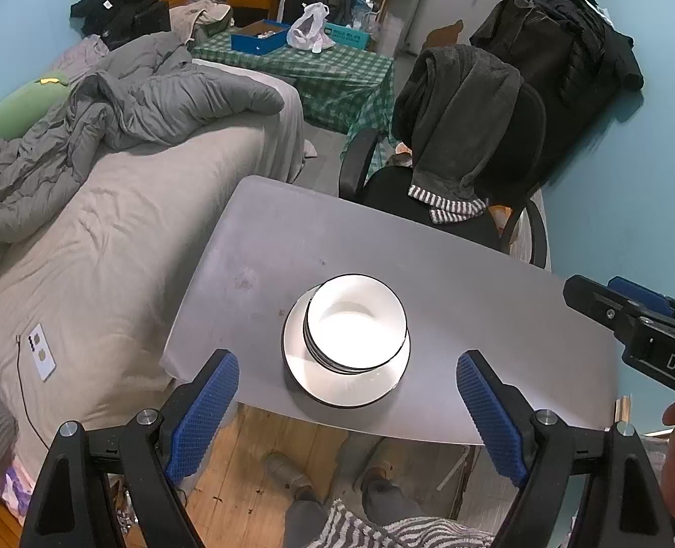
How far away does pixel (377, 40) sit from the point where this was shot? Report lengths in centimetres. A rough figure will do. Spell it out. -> one hundred seventy-nine centimetres
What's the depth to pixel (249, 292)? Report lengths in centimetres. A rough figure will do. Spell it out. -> forty-six centimetres
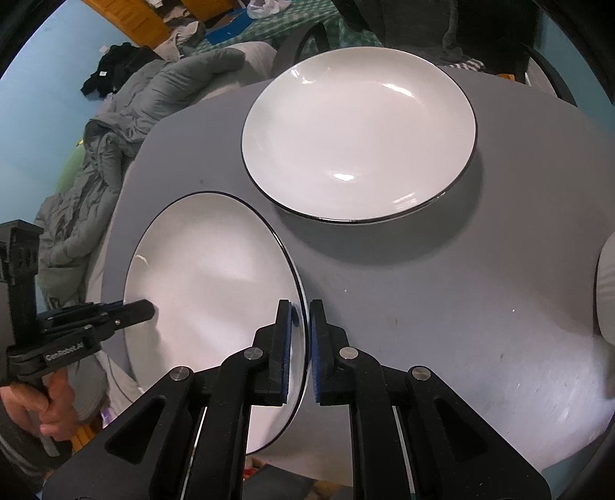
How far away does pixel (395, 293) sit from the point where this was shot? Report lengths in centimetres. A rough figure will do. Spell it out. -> fourteen centimetres
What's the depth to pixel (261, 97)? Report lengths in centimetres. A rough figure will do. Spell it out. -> seventeen centimetres
